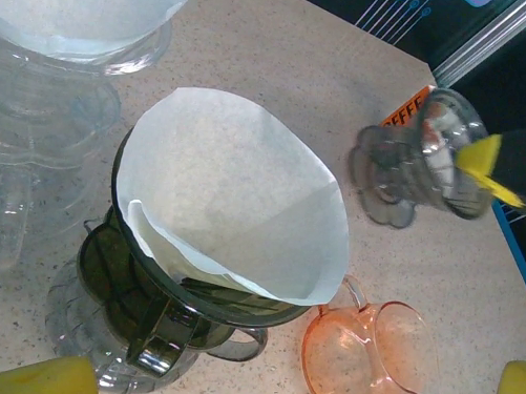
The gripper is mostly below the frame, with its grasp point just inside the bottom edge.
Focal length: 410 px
Fingertips to the smoked dripper @ (153,316): how far (centimetres)? Leave out the unit.
7.7
What side-to-side motion aligns the claw with the coffee filter @ (232,206) (centimetres)? Leave out the unit. Count right as positive.
-3.4
After going 7.8 centimetres forward, am I still short of the coffee filter @ (232,206)? Answer yes or no.
yes
